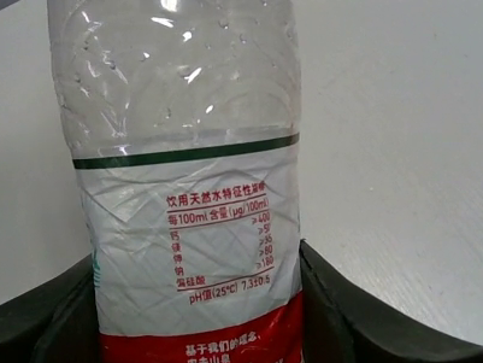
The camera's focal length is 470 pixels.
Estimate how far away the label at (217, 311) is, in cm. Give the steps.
True size ≈ 4.6 cm
Edge pixels: (99, 317), (300, 308)
Size in the image = sqrt((300 - 99)^2 + (317 - 308)^2) = 201 px
Depth = focal length * true size / size in the image = 470 * 4.6 / 201 = 10.8 cm
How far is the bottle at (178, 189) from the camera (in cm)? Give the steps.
True size ≈ 5.0 cm
Edge pixels: (80, 193), (297, 186)
Size in the image = sqrt((297 - 80)^2 + (193 - 186)^2) = 217 px
Depth = focal length * true size / size in the image = 470 * 5.0 / 217 = 10.8 cm
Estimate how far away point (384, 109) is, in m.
0.424
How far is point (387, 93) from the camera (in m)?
0.433
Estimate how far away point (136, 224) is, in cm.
9.8
